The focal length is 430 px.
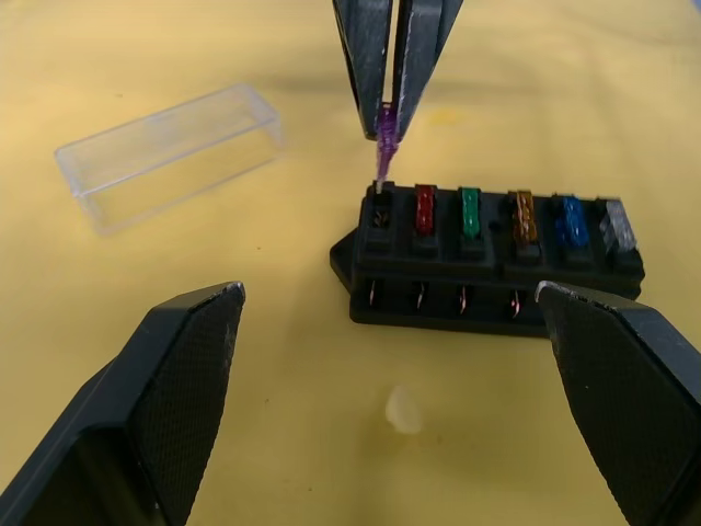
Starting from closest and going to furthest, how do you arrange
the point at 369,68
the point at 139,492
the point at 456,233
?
the point at 139,492, the point at 369,68, the point at 456,233

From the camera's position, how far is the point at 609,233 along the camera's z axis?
140mm

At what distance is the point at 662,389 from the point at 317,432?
0.089 metres

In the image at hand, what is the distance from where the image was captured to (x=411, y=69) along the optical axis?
0.356ft

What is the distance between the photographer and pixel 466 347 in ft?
0.488

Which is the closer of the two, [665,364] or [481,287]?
[665,364]

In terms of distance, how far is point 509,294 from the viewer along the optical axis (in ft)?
0.475

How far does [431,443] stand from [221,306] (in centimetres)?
7.5

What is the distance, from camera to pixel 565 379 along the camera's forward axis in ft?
0.297

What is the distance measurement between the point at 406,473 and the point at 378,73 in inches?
4.19

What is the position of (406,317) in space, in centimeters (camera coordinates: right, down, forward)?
(2.0, 1.9, 14.9)

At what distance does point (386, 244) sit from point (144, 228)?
0.106 metres

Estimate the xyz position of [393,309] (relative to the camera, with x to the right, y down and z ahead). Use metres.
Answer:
(0.015, 0.016, 0.150)

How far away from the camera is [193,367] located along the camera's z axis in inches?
2.86

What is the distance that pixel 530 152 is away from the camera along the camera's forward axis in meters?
0.211

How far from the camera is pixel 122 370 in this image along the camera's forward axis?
0.063m

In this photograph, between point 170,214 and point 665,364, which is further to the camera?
point 170,214

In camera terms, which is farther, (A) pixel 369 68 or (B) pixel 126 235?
(B) pixel 126 235

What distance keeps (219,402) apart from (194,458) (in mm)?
13

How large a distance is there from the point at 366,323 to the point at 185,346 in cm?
9.0

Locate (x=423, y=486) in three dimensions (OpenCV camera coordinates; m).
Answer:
(0.020, 0.060, 0.116)

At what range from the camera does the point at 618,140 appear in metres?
0.219

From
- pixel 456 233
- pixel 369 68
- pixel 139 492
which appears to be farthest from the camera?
pixel 456 233
